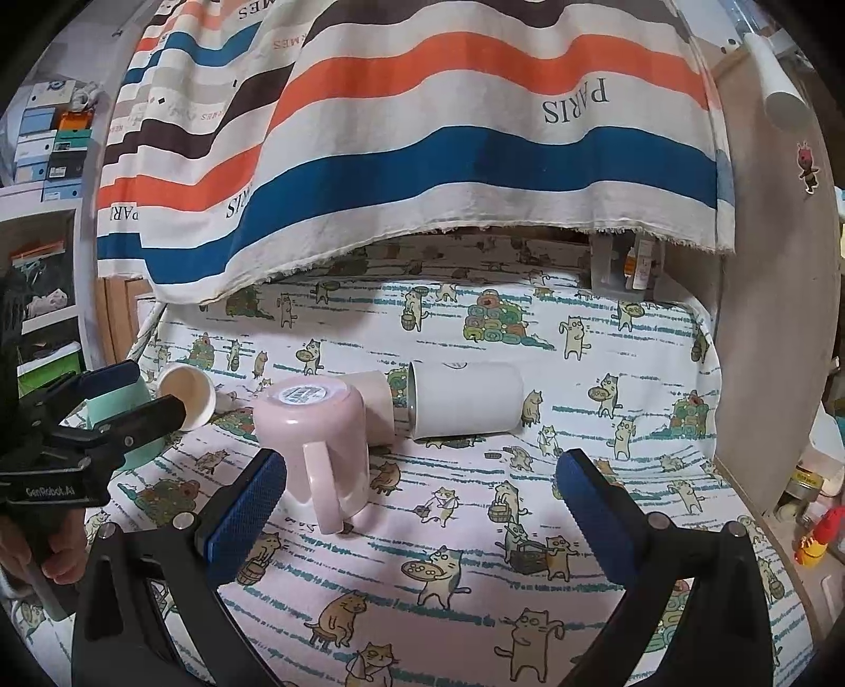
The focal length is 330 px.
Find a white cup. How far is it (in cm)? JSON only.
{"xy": [465, 399], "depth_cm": 30.2}
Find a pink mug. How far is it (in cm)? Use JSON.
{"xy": [317, 449], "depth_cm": 18.3}
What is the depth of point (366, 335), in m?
0.419
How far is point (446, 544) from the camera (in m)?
0.196
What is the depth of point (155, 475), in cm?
22.1
